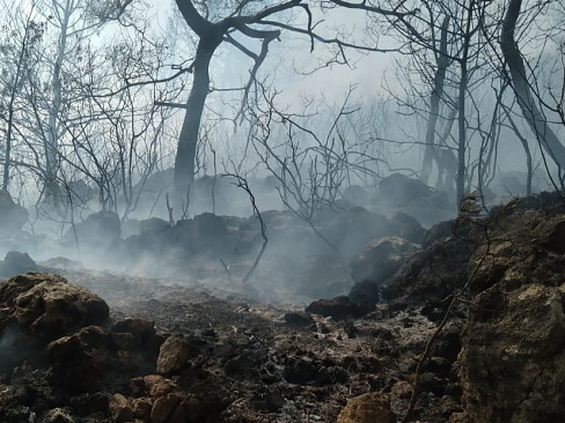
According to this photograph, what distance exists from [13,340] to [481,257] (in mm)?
2388

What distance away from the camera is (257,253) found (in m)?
8.00

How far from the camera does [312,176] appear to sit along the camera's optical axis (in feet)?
27.6

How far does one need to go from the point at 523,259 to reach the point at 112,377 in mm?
1911

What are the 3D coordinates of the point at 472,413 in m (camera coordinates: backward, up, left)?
(-2.03, -0.75, -0.70)

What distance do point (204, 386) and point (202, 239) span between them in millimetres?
5913

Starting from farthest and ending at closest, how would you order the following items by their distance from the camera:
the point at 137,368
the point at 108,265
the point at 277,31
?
the point at 277,31
the point at 108,265
the point at 137,368

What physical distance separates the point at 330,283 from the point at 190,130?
4.88m

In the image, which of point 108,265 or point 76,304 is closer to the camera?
point 76,304

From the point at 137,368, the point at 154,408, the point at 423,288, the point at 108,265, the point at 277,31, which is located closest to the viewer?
the point at 154,408

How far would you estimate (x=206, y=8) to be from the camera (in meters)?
10.9

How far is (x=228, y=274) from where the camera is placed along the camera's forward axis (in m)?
7.08

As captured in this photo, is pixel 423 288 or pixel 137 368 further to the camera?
pixel 423 288

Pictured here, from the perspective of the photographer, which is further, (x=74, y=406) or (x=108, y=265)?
(x=108, y=265)

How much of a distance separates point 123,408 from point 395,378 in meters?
1.27

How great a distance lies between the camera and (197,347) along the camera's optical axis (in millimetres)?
2845

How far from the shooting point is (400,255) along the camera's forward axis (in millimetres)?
5778

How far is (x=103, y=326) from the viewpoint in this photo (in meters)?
2.89

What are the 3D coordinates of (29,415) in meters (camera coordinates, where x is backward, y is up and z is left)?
(-2.23, -0.89, 1.11)

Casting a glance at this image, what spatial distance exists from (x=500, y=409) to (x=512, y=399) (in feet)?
0.22

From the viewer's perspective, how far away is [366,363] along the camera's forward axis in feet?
9.05

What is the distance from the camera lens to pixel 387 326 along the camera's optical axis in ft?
11.6

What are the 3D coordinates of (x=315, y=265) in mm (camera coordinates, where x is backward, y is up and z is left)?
(-6903, -697, -418)
